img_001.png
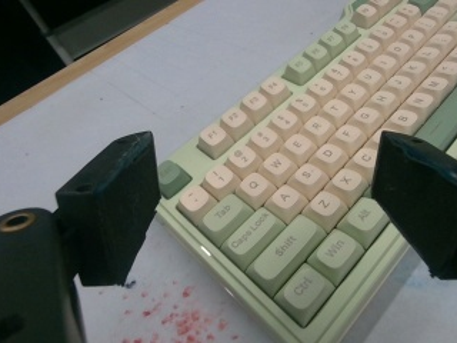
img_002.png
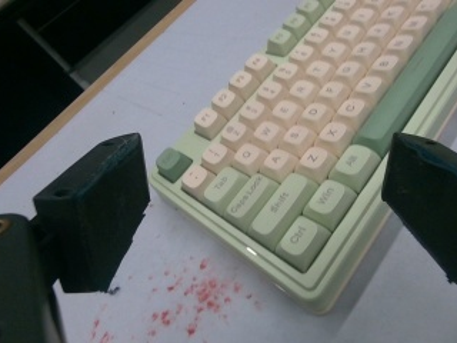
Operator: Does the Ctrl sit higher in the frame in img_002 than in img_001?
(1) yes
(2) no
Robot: (1) yes
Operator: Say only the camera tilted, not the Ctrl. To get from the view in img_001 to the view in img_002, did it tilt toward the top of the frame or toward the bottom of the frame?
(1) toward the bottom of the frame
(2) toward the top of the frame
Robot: (1) toward the bottom of the frame
